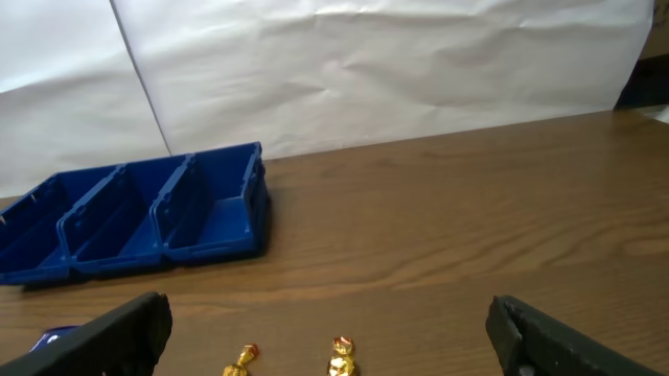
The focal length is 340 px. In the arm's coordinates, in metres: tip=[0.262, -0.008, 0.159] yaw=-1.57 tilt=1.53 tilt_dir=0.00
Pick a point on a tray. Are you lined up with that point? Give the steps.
Tray: pixel (210, 248)
Going straight down, the gripper lands: below the picture
Offset right in the picture ≈ -0.156 m
Offset up in the picture ≈ 0.211 m
Picture right, in the arm's axes = (cos(yaw), sin(yaw)) = (cos(-1.57), sin(-1.57)) = (0.001, -1.000)
Picture up, in the arm's axes = (-sin(yaw), cos(yaw)) = (1.000, 0.001)
Move = offset right × picture right + offset up × picture up = -0.156 × (0.001, -1.000) + 0.211 × (1.000, 0.001) = (0.211, 0.156) m
Goal = tip + move = (0.262, -0.008) + (0.211, 0.156) = (0.473, 0.148) m
Distance to move = √(0.211² + 0.156²) = 0.262 m
Lined up (within 0.02 m)? 0.262 ≥ 0.02, so no
